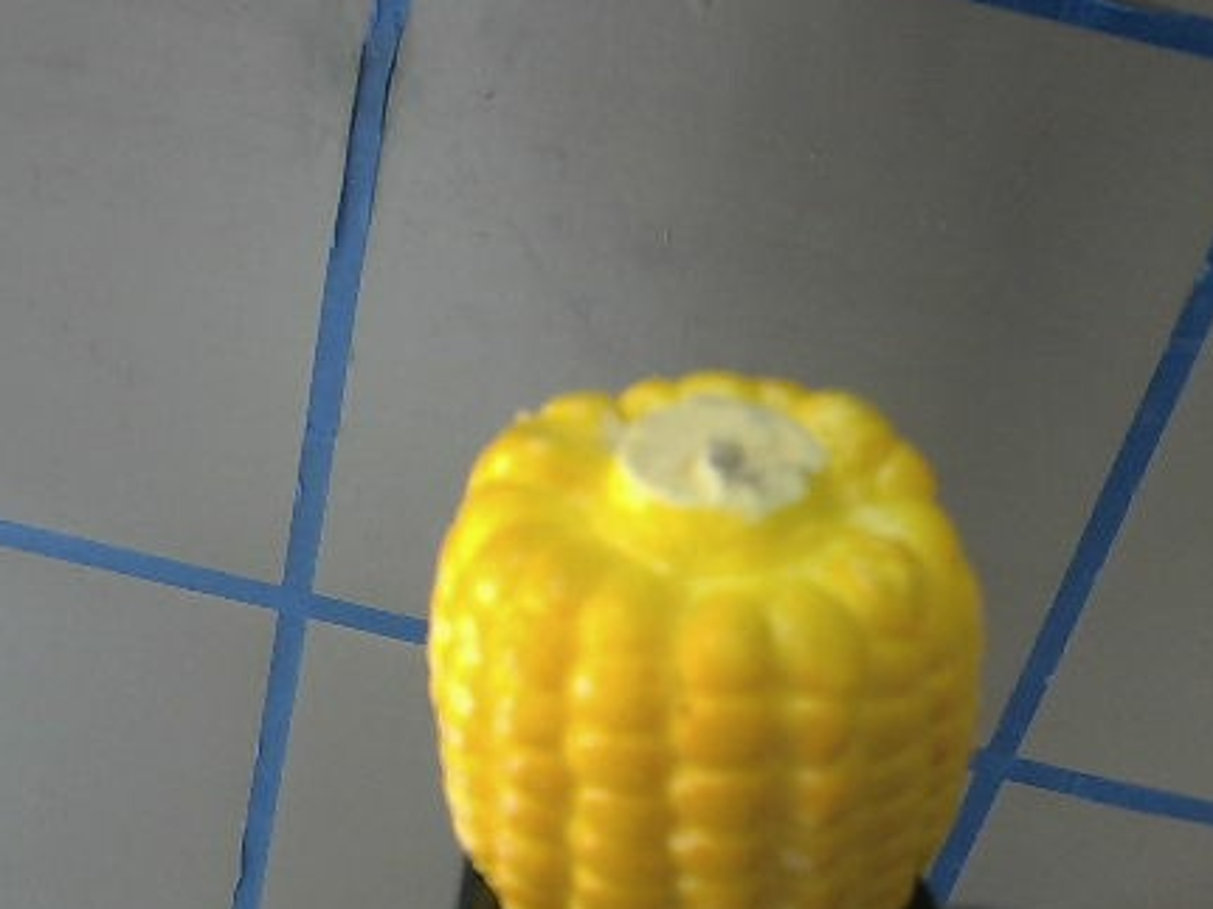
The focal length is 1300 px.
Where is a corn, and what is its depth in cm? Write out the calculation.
Position in the image: (710, 614)
Endpoints: (437, 716), (975, 716)
Span in the image = 975 - 437 = 538 px
Physical span ~ 4.4 cm
Depth = focal length * physical span / span in the image = 1300 * 4.4 / 538 = 10.6 cm
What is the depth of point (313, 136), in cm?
36.8
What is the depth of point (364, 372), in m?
0.396
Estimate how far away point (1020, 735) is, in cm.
42.9
